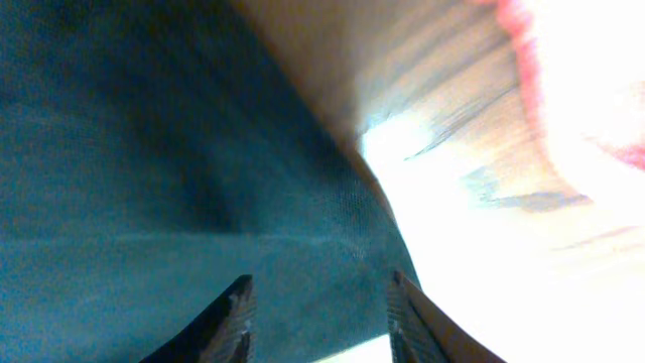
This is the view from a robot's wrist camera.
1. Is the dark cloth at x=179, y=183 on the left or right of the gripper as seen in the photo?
left
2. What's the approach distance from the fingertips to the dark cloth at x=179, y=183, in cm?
around 2.9 cm
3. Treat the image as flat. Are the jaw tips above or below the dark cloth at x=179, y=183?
below
